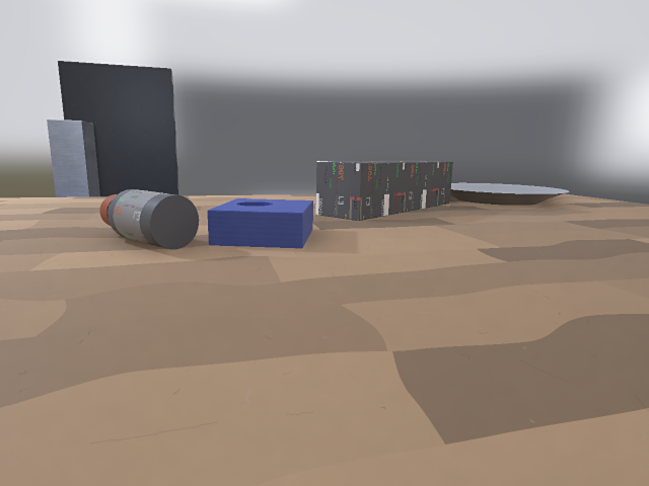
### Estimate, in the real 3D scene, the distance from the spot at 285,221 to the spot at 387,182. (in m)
0.223

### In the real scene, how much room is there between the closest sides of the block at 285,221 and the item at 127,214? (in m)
0.007

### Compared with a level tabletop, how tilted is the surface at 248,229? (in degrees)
90

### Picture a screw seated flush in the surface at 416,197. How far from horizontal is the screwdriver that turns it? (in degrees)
0

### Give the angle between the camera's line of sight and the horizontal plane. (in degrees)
12

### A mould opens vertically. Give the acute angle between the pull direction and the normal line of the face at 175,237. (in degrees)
90

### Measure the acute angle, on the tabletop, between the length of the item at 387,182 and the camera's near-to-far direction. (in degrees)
40

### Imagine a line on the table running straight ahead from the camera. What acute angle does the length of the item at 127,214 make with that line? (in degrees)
53

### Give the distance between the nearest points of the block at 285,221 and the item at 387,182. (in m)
0.078

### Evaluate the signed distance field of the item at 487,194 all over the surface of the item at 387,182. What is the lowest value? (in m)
0.006

